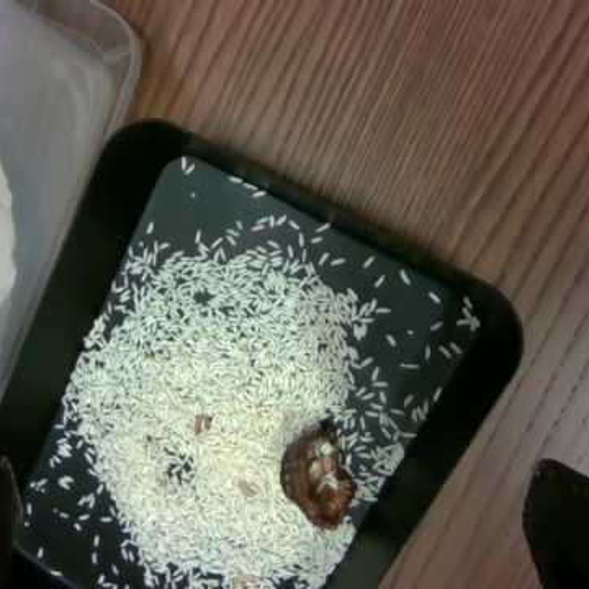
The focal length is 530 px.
How far do the fingertips need to slide left or right to match up with the black tray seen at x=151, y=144? Measure in cm.
Answer: 5.4 cm left
how far is the black tray in front of gripper along the direction its pointing
Measure in cm.
Answer: 17.3 cm
For the gripper to line up with the black tray, what vertical move in the gripper's own frame is needed? Measure in cm.
Answer: 3.2 cm up
